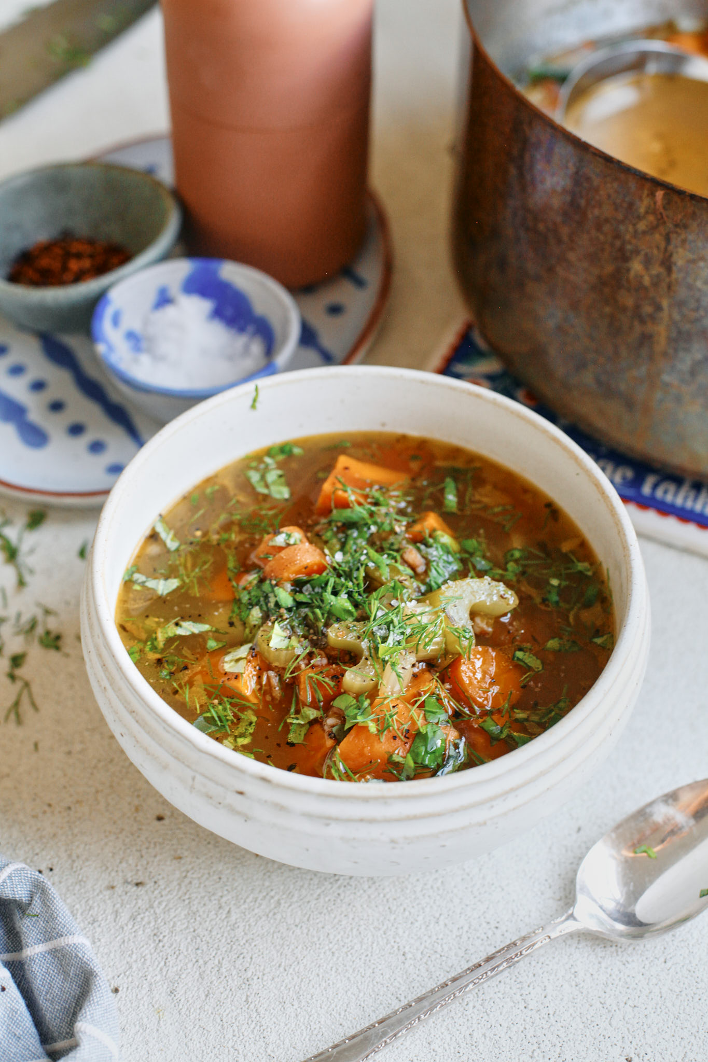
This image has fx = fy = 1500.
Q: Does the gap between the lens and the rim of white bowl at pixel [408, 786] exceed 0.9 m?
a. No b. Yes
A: a.
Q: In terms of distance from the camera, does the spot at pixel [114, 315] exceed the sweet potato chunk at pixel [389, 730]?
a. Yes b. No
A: a.
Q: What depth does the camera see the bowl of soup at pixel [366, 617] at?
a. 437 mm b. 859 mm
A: a.
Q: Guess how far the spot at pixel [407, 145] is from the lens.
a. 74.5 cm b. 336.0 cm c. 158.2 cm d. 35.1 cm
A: a.
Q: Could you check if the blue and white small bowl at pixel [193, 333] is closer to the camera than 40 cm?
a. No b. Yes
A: a.
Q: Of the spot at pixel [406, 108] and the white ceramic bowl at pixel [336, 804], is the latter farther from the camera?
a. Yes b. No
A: b.
